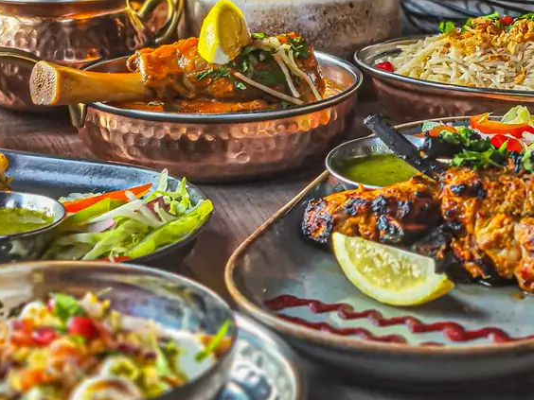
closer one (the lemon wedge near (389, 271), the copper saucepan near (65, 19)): The lemon wedge
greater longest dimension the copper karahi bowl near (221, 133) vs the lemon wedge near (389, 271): The copper karahi bowl
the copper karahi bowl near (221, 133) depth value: 33.0 in
